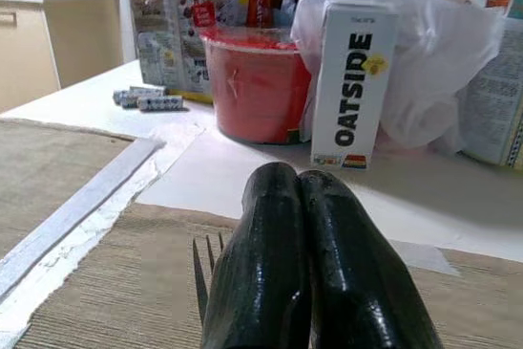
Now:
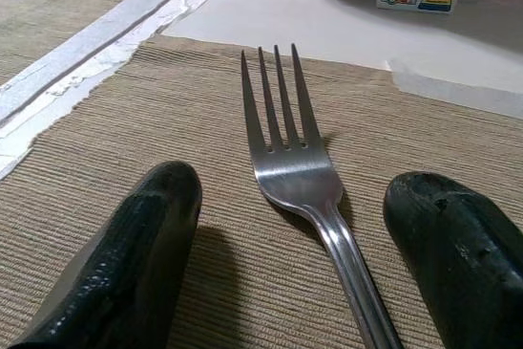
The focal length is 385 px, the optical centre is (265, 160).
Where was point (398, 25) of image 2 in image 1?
hidden
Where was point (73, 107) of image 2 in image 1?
[64, 279]
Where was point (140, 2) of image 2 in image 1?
[117, 169]
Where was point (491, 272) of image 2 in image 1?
on the gripper
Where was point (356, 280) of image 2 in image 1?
out of view
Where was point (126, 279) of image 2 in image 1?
on the gripper
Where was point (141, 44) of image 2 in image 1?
[120, 212]
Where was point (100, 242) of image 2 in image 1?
on the gripper
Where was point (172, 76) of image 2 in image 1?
[147, 243]
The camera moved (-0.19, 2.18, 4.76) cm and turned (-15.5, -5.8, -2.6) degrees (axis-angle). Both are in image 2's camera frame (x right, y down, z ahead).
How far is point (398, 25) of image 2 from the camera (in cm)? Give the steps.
Match in image 1: hidden, so can't triangulate
Depth by eye: about 21.8 cm
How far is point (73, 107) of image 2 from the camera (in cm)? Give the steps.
Match in image 1: (64, 279)
Lens distortion: small
Without the rotation = (64, 279) rotated by (15.5, 5.8, 2.6) degrees = (116, 161)
Disparity in y = 161 - 107 = 54 px
Pixels from centre = 161 - 160 = 1 px
Depth = (focal length * move down - pixels from centre * move ahead) / disparity = (385 * 2.18 - 1 * 4.76) / 54 = (839.3 - 4.76) / 54 = 834.54 / 54 = 15.5 cm
